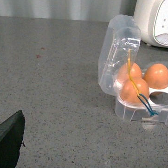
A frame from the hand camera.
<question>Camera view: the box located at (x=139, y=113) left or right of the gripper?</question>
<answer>Confirmed: right.</answer>
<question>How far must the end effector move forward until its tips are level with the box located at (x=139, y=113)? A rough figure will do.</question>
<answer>Around 12 centimeters to go.</answer>
